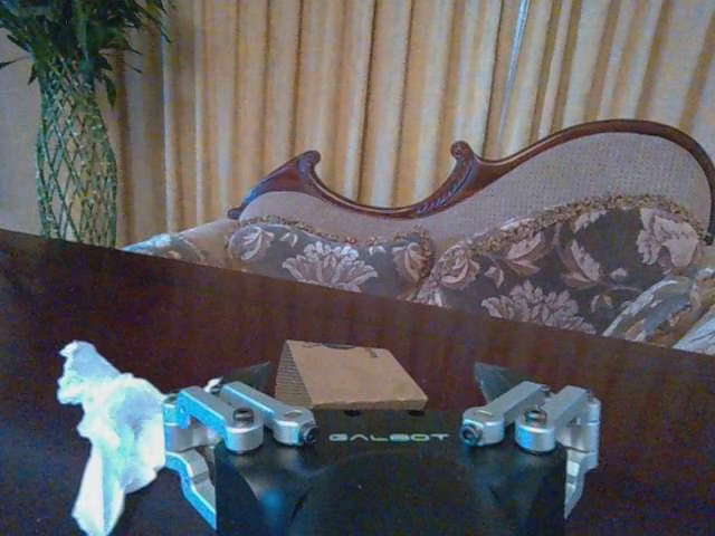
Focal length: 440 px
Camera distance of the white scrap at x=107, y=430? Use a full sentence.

The photo places the white scrap at x=107, y=430 at a depth of 20 cm.

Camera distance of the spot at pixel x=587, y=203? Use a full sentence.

The photo places the spot at pixel x=587, y=203 at a depth of 121 cm.

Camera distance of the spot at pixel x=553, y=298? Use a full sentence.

The photo places the spot at pixel x=553, y=298 at a depth of 122 cm.

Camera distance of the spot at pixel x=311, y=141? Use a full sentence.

The photo places the spot at pixel x=311, y=141 at a depth of 217 cm.

